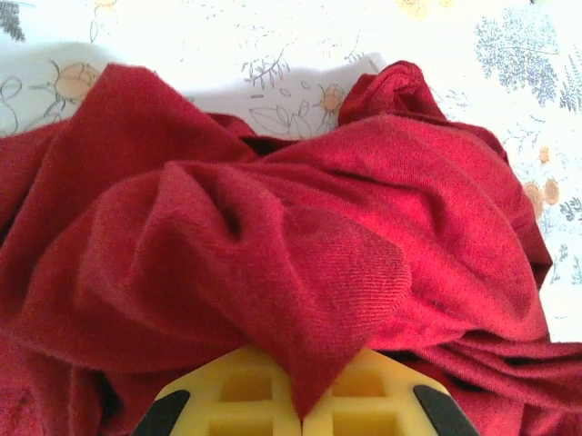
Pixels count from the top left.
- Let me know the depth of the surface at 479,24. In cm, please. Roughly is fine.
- The depth is 31 cm.
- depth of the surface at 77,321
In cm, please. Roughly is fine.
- Somewhere near 11 cm.
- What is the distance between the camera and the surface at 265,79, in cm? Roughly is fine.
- About 20 cm from the camera.
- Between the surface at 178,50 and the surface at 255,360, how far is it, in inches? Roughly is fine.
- About 6 in.
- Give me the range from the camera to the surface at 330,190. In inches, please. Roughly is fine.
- Roughly 5 in from the viewpoint.
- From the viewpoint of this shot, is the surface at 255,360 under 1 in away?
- no
